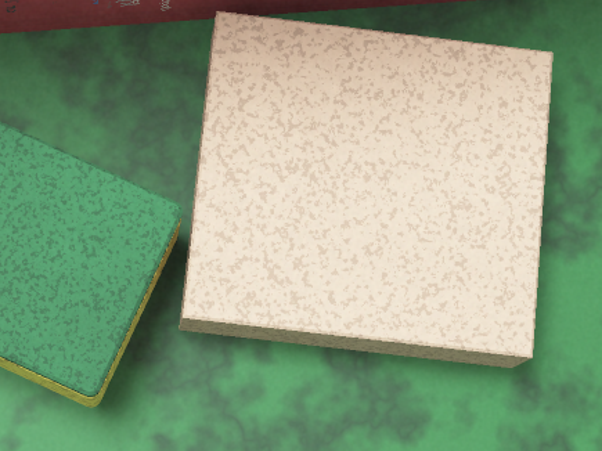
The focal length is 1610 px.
the box near column 368, row 191 range from camera	18.4 in.
range to the spot at pixel column 155, row 161	19.2 in.
the spot at pixel column 539, row 419 depth from viewpoint	19.1 in.
the box near column 368, row 191 / the spot at pixel column 539, row 419 distance	3.4 in.
line length the spot at pixel column 500, row 141 to the spot at pixel column 285, row 71	2.6 in.
range to the spot at pixel column 251, row 58	18.5 in.
